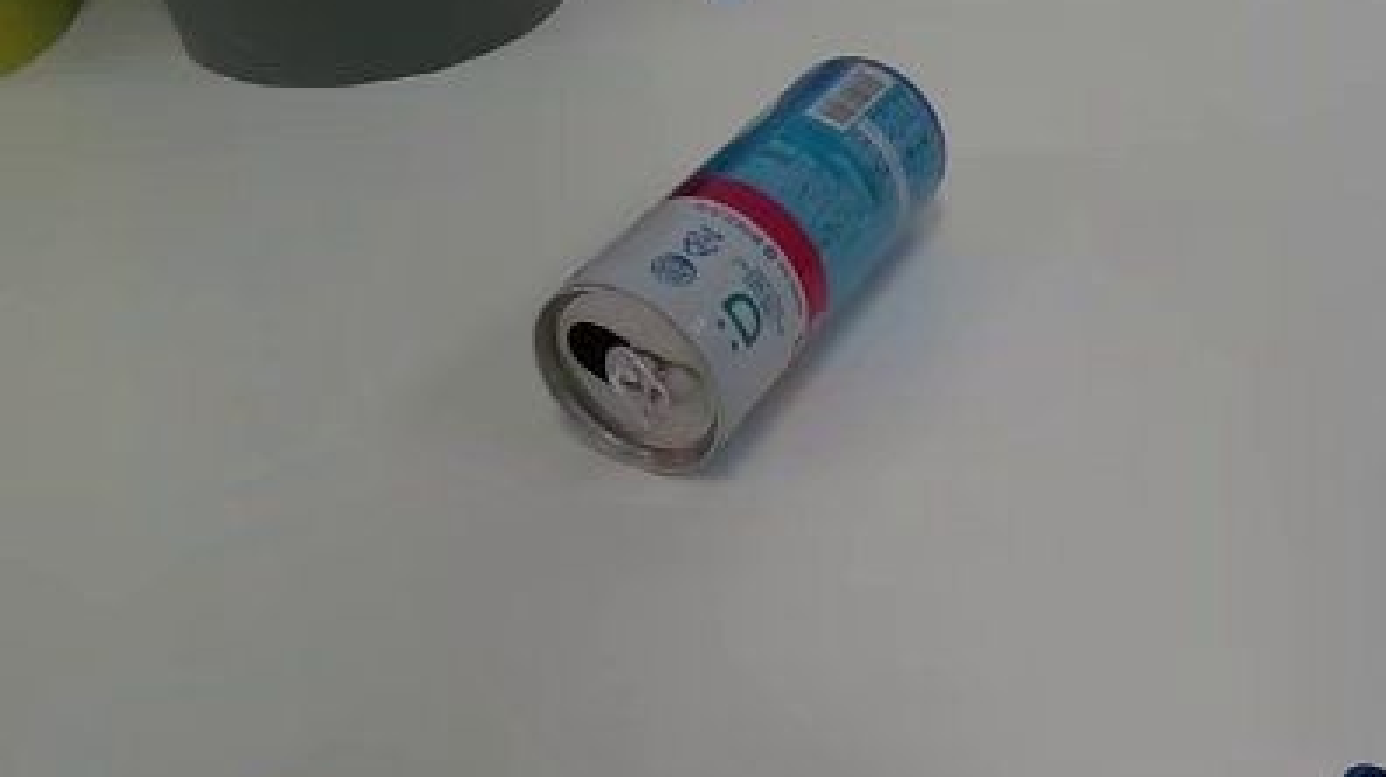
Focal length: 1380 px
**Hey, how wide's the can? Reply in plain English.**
The estimated width of the can is 4.8 cm.

